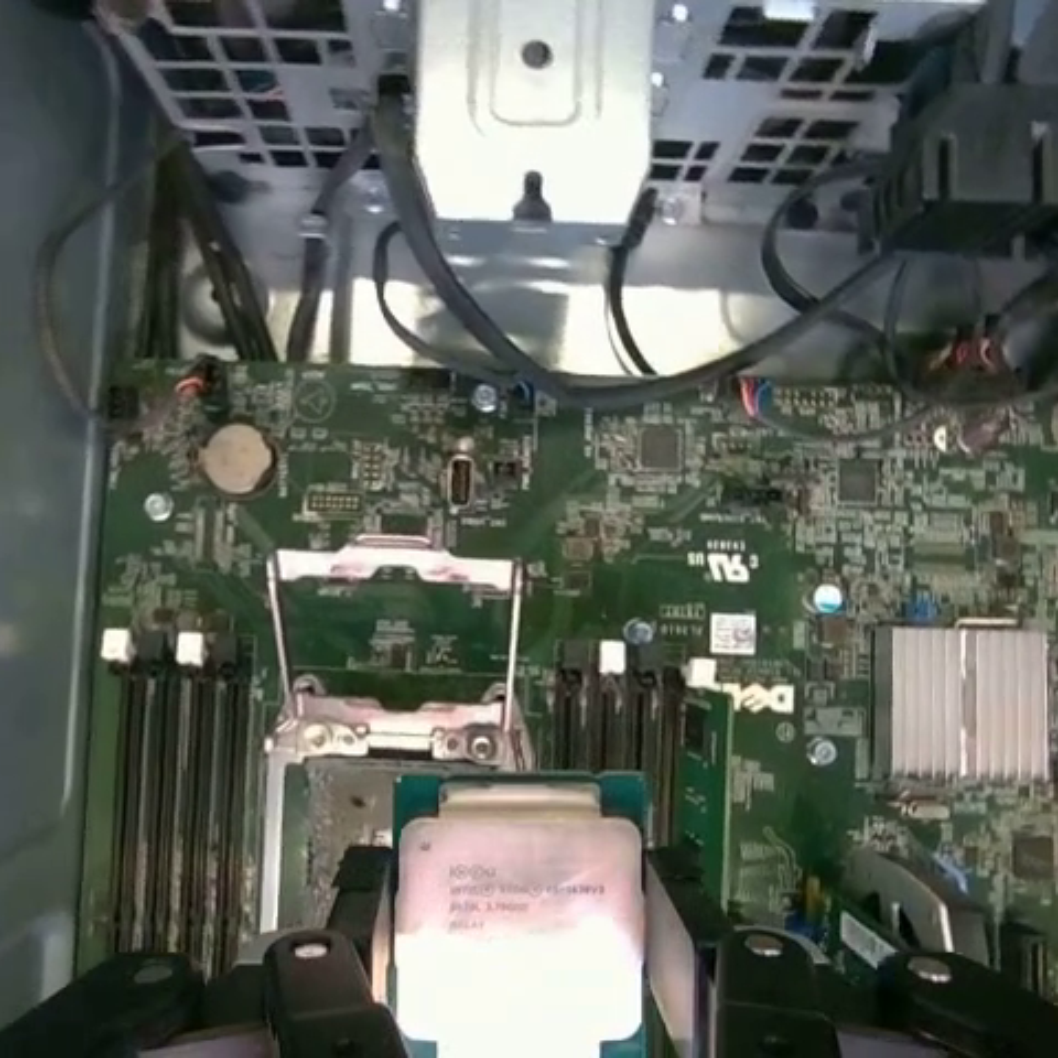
The distance from the camera to the finned heat sink is 0.240 m.
To grasp the finned heat sink, the gripper must open about 0.049 m.
In camera coordinates, the cpu cover has a depth of 0.231 m.
